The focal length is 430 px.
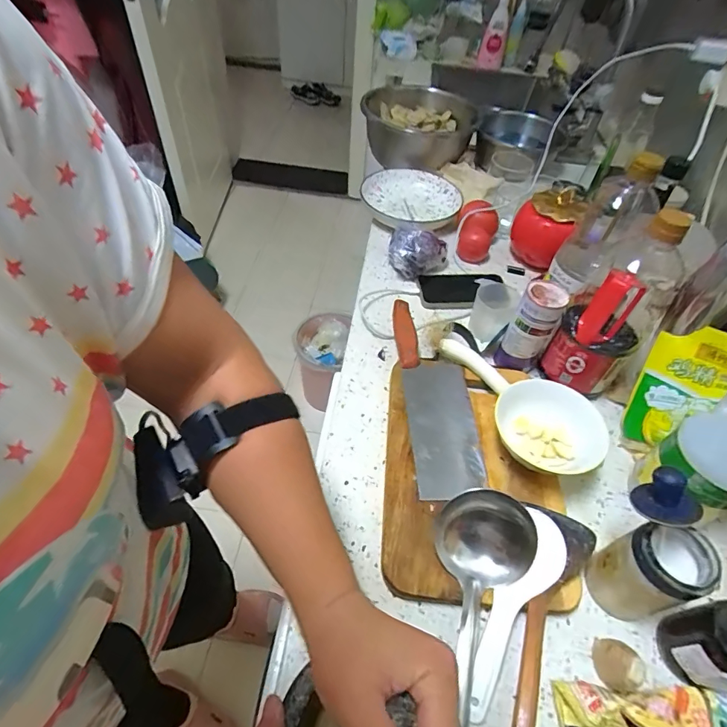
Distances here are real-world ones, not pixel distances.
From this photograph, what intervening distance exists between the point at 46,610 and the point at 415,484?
1.140 ft

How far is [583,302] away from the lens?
60.4 centimetres

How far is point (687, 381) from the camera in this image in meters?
0.517

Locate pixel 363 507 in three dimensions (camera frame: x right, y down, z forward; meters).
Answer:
(0.000, 0.163, 0.488)

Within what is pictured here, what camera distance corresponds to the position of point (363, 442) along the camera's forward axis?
0.540m

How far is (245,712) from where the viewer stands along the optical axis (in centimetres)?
95.3

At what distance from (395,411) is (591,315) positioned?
0.870 feet

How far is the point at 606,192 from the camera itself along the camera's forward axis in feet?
1.918

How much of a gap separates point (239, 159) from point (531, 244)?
2187mm

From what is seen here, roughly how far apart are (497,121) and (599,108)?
0.244 m

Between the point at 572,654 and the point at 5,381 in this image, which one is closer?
the point at 5,381

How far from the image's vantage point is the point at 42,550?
196 millimetres

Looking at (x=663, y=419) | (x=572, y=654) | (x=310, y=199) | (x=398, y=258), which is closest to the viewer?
(x=572, y=654)

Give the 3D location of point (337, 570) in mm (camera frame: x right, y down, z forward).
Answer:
(-17, 131, 272)

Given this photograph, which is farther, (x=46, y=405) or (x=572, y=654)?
(x=572, y=654)

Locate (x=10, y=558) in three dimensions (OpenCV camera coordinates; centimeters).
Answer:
(-15.1, 8.3, 18.4)

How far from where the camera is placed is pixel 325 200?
91.04 inches

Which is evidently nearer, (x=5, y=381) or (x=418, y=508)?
(x=5, y=381)

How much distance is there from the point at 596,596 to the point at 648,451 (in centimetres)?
20.2

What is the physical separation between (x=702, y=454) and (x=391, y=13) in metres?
1.791

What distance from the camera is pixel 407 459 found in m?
0.505

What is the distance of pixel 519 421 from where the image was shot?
0.523m

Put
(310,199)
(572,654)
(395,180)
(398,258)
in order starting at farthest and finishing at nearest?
(310,199) > (395,180) > (398,258) > (572,654)
